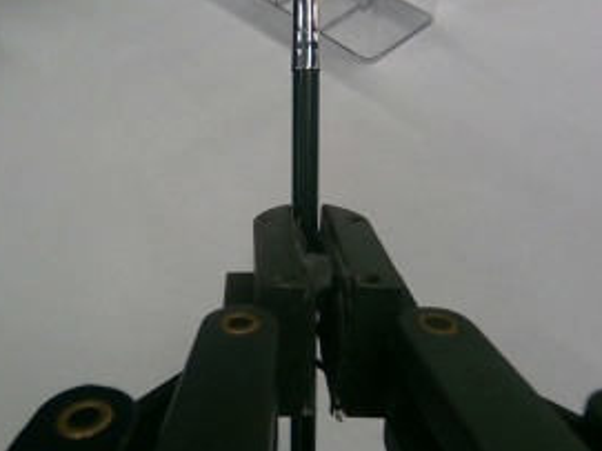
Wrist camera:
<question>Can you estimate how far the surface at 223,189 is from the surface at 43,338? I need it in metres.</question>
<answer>0.109 m</answer>
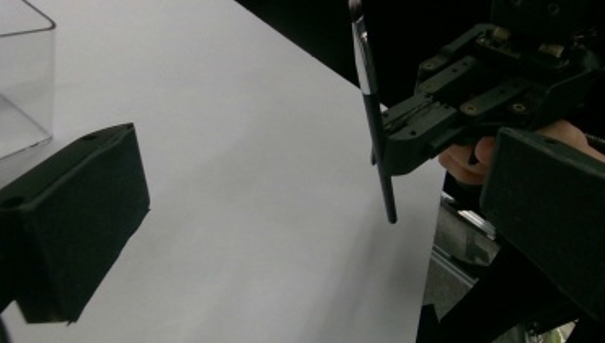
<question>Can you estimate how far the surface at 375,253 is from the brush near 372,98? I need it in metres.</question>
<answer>0.208 m</answer>
